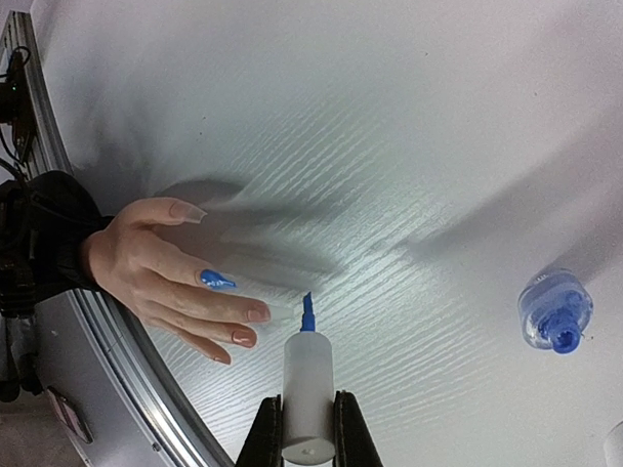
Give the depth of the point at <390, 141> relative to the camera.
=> 16.9 centimeters
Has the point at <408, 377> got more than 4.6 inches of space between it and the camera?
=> Yes
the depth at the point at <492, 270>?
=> 15.6 centimeters
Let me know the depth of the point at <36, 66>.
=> 36.5 centimeters
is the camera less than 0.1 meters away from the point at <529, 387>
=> No
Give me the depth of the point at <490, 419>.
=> 16.5 centimeters
